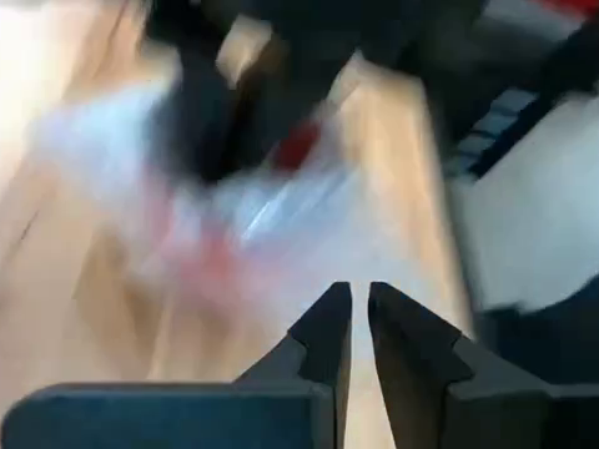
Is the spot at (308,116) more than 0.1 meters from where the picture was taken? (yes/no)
yes
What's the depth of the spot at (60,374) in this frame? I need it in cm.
Looks like 19.9 centimeters.
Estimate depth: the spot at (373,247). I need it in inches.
Depth: 11.2 inches.
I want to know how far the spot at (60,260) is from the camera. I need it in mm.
Approximately 225 millimeters.
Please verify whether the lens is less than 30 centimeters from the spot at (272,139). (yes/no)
yes
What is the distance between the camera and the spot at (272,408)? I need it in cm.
It's roughly 3.5 centimeters from the lens.
